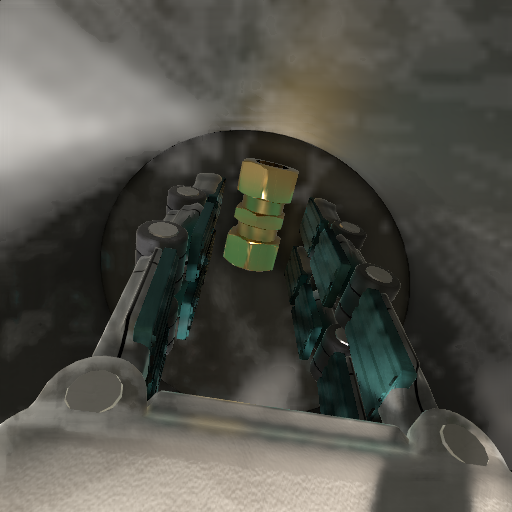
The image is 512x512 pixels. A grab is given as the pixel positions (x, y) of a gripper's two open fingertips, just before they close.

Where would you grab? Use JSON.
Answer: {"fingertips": [[212, 217], [302, 239]]}

